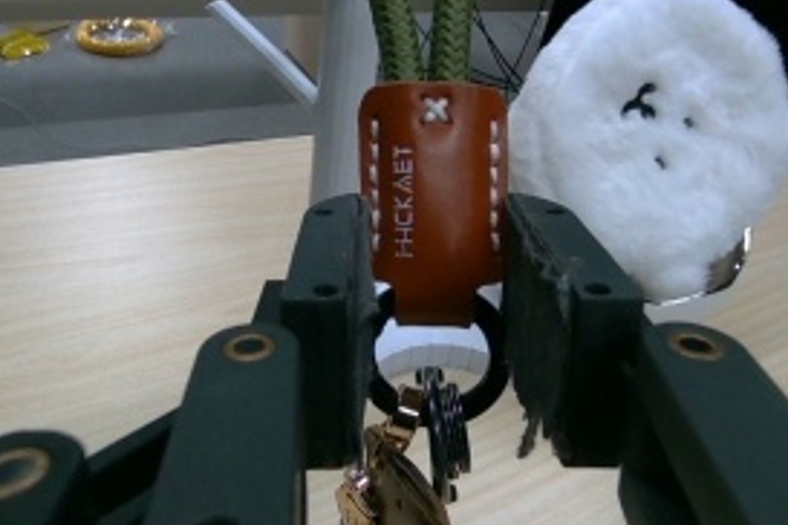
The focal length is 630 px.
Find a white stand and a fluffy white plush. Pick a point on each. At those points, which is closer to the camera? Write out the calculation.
White stand: at (342, 73), depth: about 21.0 cm
Fluffy white plush: at (650, 131), depth: about 28.7 cm
Depths: 21.0 < 28.7
Answer: white stand
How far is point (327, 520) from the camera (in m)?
0.240
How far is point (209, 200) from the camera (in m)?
0.401
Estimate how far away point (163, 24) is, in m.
2.322
